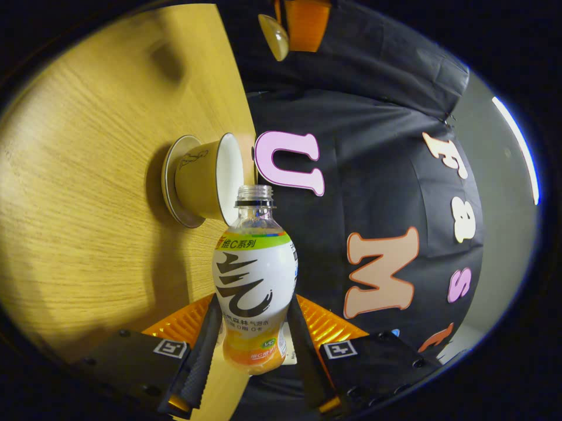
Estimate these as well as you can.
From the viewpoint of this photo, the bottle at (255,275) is 9.9 centimeters away.
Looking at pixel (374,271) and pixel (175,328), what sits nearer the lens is pixel (175,328).
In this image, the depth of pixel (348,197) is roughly 69.3 centimeters.
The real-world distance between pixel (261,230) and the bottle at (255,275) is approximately 3.1 centimeters.
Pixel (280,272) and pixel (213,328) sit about 5.8 centimeters from each other.
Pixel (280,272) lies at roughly 10.5 centimeters from the camera.
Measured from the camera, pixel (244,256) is 10.1 centimeters away.
